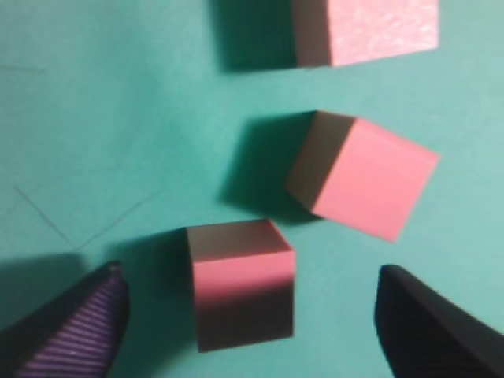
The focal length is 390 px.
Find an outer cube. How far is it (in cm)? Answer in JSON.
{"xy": [339, 31], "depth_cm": 10.0}
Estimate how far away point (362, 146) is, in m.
0.111
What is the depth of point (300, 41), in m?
0.123
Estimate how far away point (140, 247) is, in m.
0.136
